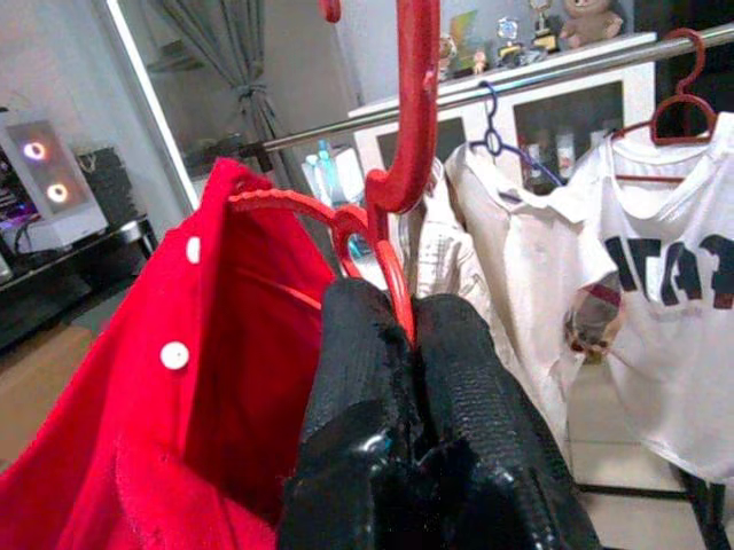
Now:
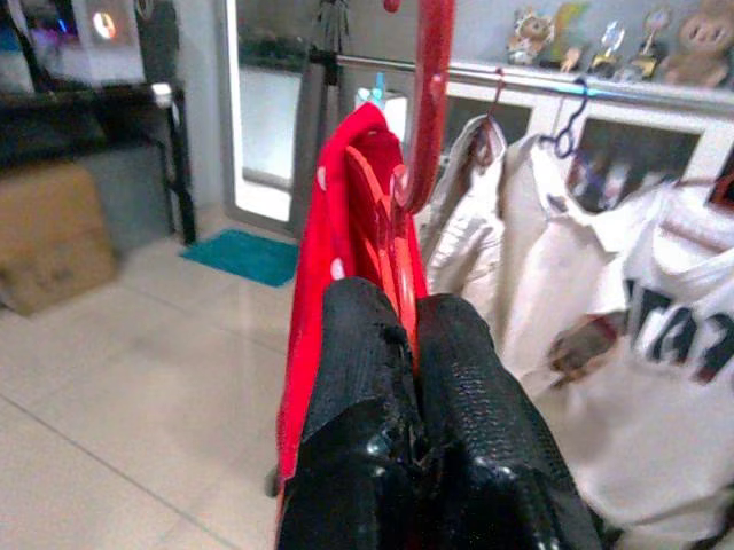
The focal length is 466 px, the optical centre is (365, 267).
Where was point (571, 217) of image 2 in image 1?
[529, 204]
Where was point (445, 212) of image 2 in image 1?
[413, 244]
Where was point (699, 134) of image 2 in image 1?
[621, 81]
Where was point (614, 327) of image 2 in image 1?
[614, 288]
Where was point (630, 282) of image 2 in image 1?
[613, 240]
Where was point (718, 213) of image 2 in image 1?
[664, 146]
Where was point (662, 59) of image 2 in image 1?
[559, 29]
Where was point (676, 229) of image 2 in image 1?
[632, 176]
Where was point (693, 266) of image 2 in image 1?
[663, 203]
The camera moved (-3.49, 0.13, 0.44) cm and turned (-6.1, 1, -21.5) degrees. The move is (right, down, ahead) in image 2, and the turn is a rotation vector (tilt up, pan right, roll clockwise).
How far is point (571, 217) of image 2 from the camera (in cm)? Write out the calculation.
Same point in image 1: (529, 204)
Lens distortion: small
Without the rotation = (529, 204) rotated by (6.1, -1, 21.5) degrees = (543, 218)
Shift in x = 543 - 571 = -28 px
Pixels from centre = 543 - 365 = 178 px
Depth = (focal length × move right - pixels from centre × move ahead) / shift = (466 × (-3.49) - 178 × 0.44) / (-28) = (-1626.34 - 78.32) / (-28) = -1704.66 / (-28) = 60.9 cm
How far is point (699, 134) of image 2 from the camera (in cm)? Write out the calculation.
Same point in image 1: (621, 81)
Lens distortion: small
Without the rotation = (621, 81) rotated by (6.1, -1, 21.5) degrees = (681, 135)
Shift in x = 681 - 699 = -18 px
Pixels from centre = 681 - 365 = 316 px
Depth = (focal length × move right - pixels from centre × move ahead) / shift = (466 × (-3.49) - 316 × 0.44) / (-18) = (-1626.34 - 139.04) / (-18) = -1765.38 / (-18) = 98.1 cm
